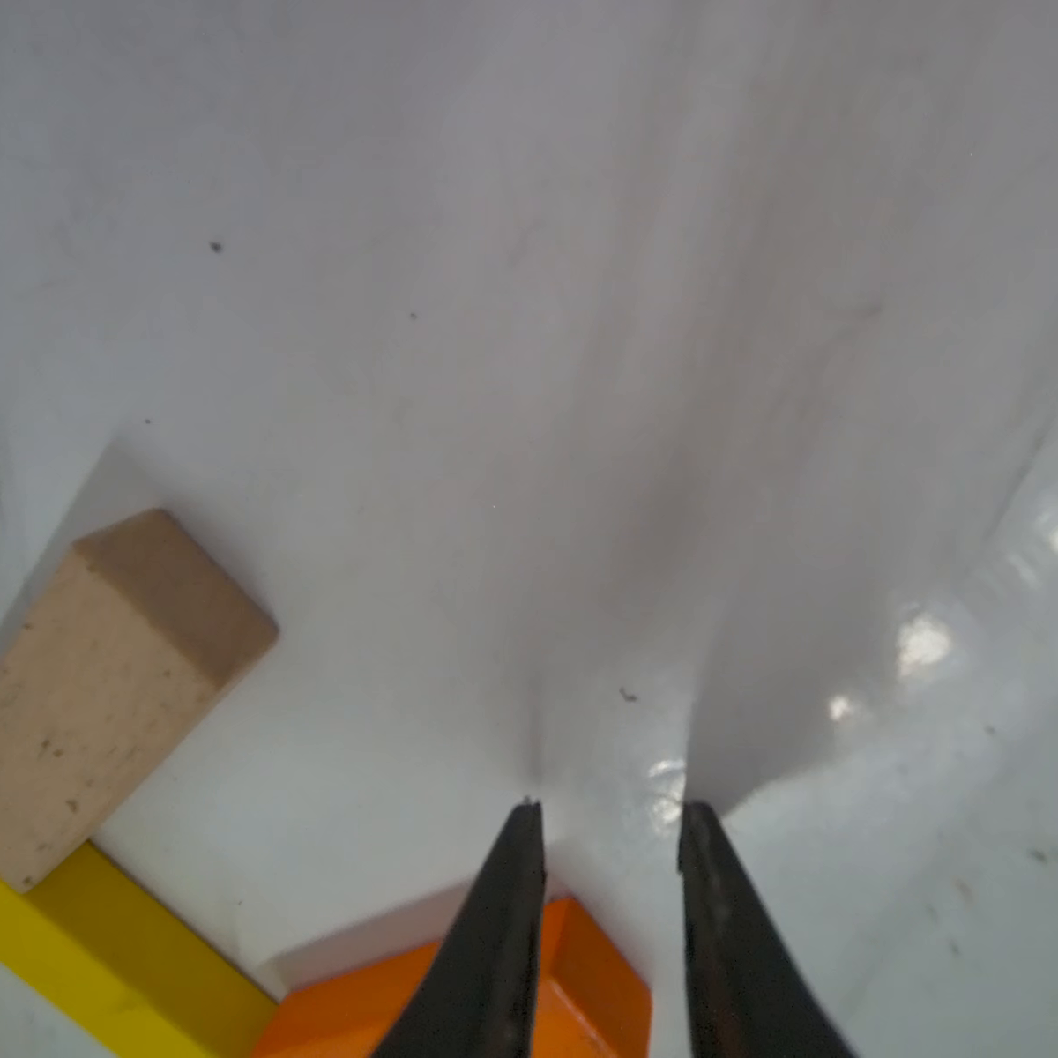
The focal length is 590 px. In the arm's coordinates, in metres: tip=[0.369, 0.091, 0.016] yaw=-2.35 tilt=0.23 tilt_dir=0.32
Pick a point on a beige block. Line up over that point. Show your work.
Beige block: at (146, 633)
Where the gripper would land: (617, 814)
Gap right in the picture ~ -0.066 m
Gap up in the picture ~ 0.035 m
Picture right, in the arm's axes = (cos(yaw), sin(yaw)) = (cos(-2.35), sin(-2.35)) = (-0.703, -0.711)
Picture up, in the arm's axes = (-sin(yaw), cos(yaw)) = (0.711, -0.703)
Move = gap right * picture right + gap up * picture up = -0.066 * (-0.703, -0.711) + 0.035 * (0.711, -0.703) = (0.071, 0.022) m
Target = tip + move = (0.369, 0.091) + (0.071, 0.022) = (0.440, 0.113) m
Distance to move = sqrt(0.071**2 + 0.022**2) = 0.074 m
Lined up before the move (within 0.02 m)? 0.074 >= 0.02, so no
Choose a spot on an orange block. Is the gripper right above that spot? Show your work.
Orange block: at (335, 1019)
Where the gripper would land: (617, 814)
Gap right in the picture ~ -0.057 m
Gap up in the picture ~ -0.053 m
Picture right, in the arm's axes = (cos(yaw), sin(yaw)) = (cos(-2.35), sin(-2.35)) = (-0.703, -0.711)
Picture up, in the arm's axes = (-sin(yaw), cos(yaw)) = (0.711, -0.703)
Move = gap right * picture right + gap up * picture up = -0.057 * (-0.703, -0.711) + (-0.053) * (0.711, -0.703) = (0.002, 0.078) m
Target = tip + move = (0.369, 0.091) + (0.002, 0.078) = (0.371, 0.169) m
Distance to move = sqrt(0.002**2 + 0.078**2) = 0.078 m
Lined up (within 0.02 m)? 0.078 >= 0.02, so no
